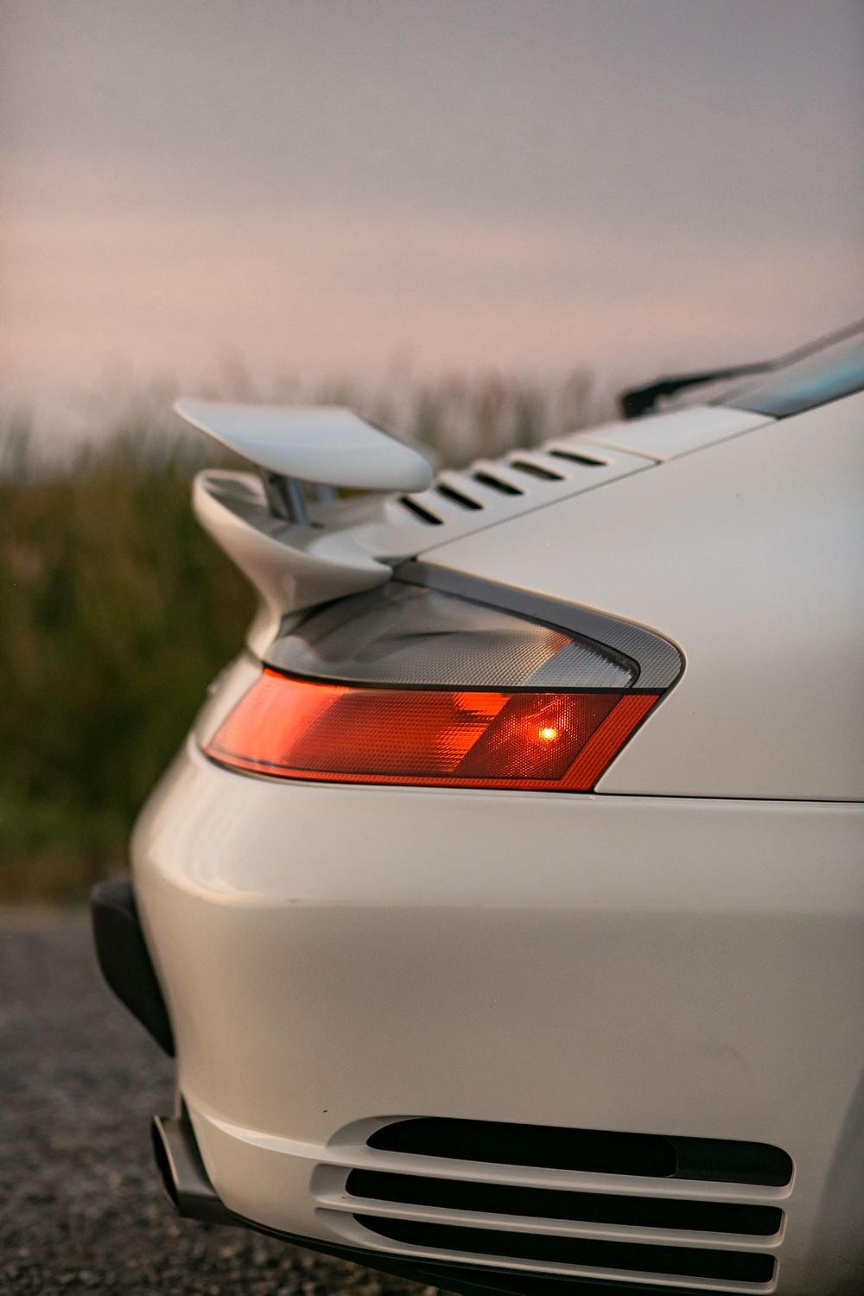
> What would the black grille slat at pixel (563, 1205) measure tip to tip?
Maybe 1.2 ft.
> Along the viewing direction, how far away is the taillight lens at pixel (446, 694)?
Estimated at 5.7 ft.
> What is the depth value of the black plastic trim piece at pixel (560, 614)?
It's 5.7 ft away.
